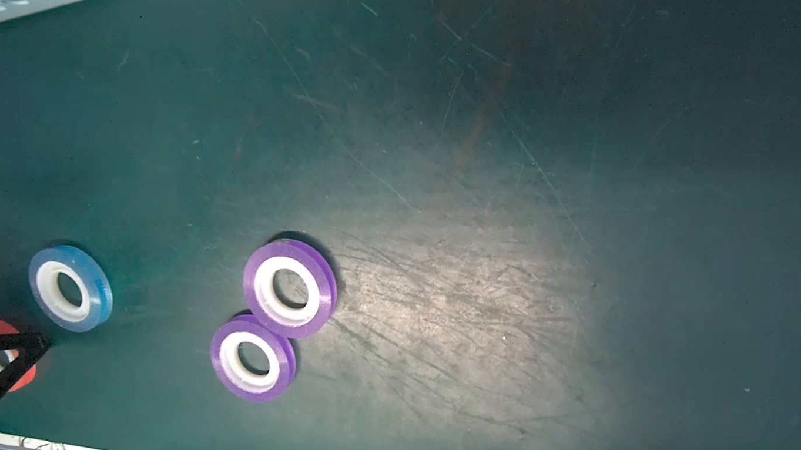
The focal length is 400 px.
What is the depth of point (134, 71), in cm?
21.0
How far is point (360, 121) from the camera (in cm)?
19.5
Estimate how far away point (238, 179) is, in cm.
21.7
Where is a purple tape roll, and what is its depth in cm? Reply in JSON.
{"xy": [287, 254], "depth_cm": 21.7}
